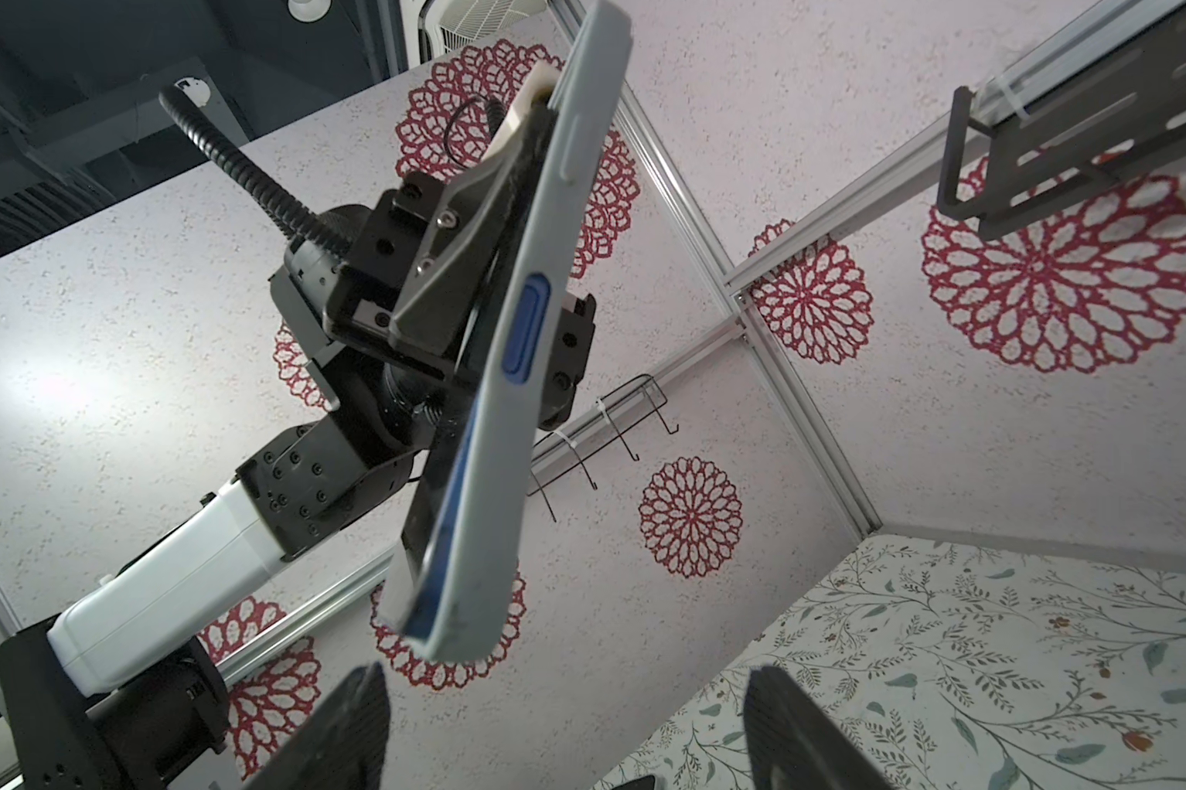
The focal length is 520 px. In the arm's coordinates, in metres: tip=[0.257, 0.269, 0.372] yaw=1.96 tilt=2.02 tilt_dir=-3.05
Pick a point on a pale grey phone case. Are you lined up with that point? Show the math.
Pale grey phone case: at (538, 334)
Going straight down, the gripper lands: below the picture
Gap right in the picture ≈ 0.028 m
Gap up in the picture ≈ -0.004 m
Picture right, in the arm's axes = (cos(yaw), sin(yaw)) = (cos(1.96), sin(1.96)) = (-0.379, 0.925)
Picture up, in the arm's axes = (-sin(yaw), cos(yaw)) = (-0.925, -0.379)
Move = gap right × picture right + gap up × picture up = 0.028 × (-0.379, 0.925) + (-0.004) × (-0.925, -0.379) = (-0.007, 0.027) m
Target = tip + move = (0.257, 0.269) + (-0.007, 0.027) = (0.250, 0.296) m
Length of the move = √((-0.007)² + 0.027²) = 0.028 m
Lined up (within 0.02 m)? 0.028 ≥ 0.02, so no
